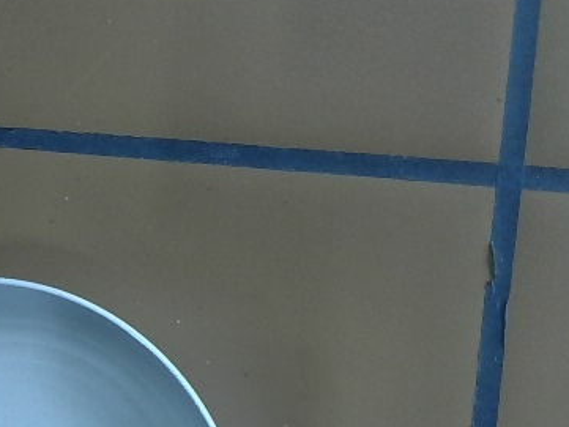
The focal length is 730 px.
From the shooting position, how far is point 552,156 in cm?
31.3

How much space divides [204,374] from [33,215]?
0.11m

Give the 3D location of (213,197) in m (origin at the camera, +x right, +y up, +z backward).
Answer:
(-0.032, 0.007, -0.324)

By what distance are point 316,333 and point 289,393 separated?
0.096 ft

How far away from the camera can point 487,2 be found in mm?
316

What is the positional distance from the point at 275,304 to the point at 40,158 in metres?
0.13

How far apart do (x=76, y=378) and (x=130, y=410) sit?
1.12 inches

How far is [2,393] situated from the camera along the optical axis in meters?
0.32

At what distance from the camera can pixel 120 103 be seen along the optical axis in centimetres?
32.7

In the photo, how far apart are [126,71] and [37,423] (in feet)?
0.54

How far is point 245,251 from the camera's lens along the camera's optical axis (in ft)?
1.06

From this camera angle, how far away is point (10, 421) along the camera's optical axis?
1.059 feet

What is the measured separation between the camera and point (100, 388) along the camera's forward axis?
0.32m

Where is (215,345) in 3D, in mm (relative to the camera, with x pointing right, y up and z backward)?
(-31, -59, -324)

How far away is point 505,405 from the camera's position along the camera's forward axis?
0.31 meters

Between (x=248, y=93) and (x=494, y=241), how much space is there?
123mm

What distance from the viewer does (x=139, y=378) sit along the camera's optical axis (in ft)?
1.02

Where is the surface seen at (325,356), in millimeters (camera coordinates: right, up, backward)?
(18, -63, -319)
